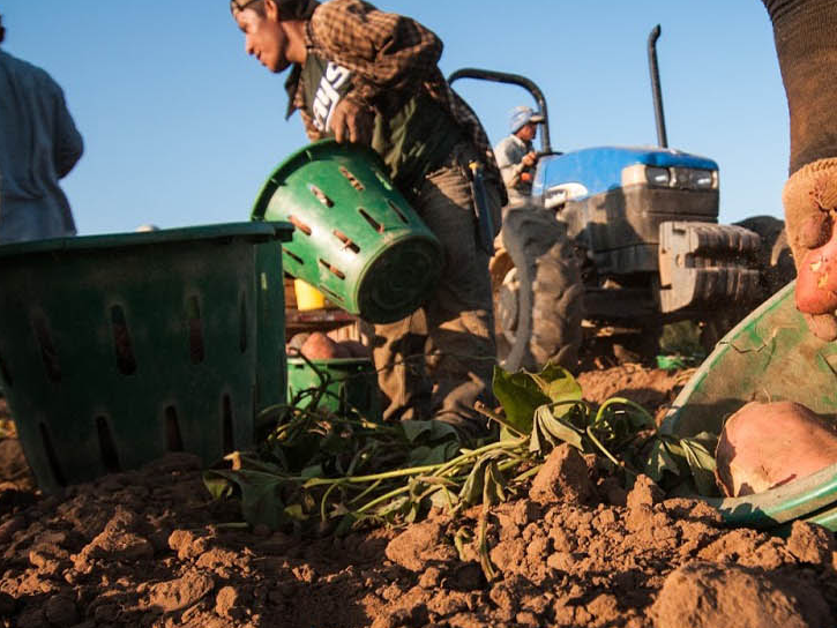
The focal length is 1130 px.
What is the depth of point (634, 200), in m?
4.242
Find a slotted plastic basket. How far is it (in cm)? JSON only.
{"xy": [129, 342], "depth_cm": 162.8}
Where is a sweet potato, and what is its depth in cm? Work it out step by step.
Position in the image: (774, 447)
Edges: (714, 460), (836, 433)
Size in the image = √((836 - 714)² + (460 - 433)²) = 125 px
Real size ≈ 14.3 cm
Distance = focal length × real size / size in the image = 1130 × 14.3 / 125 = 129.3 cm
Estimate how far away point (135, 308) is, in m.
1.625
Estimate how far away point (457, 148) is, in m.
3.035
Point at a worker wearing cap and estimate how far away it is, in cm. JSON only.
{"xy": [418, 157], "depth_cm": 293.1}
